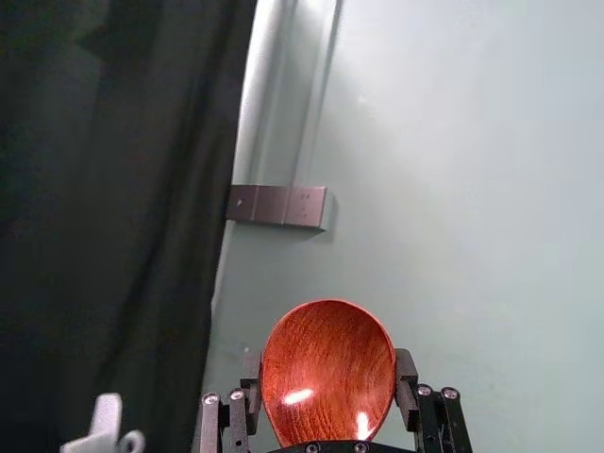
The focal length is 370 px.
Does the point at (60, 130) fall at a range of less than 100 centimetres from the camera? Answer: Yes.
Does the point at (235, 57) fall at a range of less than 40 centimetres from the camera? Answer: No.
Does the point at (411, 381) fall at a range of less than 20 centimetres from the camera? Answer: Yes.
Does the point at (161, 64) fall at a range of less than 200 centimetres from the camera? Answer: Yes.
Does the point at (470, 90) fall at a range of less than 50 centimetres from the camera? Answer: No.
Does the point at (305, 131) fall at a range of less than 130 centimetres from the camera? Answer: Yes.
